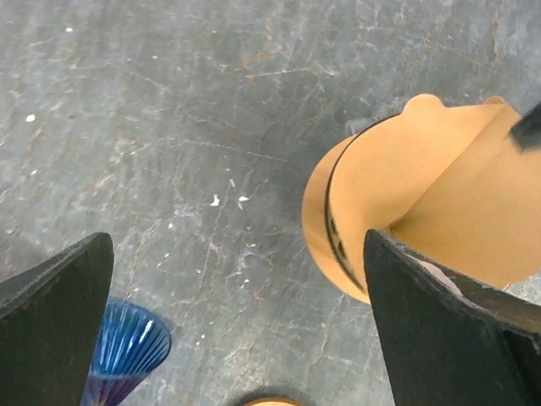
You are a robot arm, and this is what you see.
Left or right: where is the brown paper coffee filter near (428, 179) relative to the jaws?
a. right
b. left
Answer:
a.
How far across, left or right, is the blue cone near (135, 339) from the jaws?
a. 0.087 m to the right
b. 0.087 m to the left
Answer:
b.
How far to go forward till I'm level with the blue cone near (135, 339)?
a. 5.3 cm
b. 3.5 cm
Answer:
a.
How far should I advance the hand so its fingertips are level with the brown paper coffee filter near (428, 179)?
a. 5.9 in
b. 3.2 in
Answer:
b.
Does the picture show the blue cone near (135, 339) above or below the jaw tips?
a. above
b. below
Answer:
b.
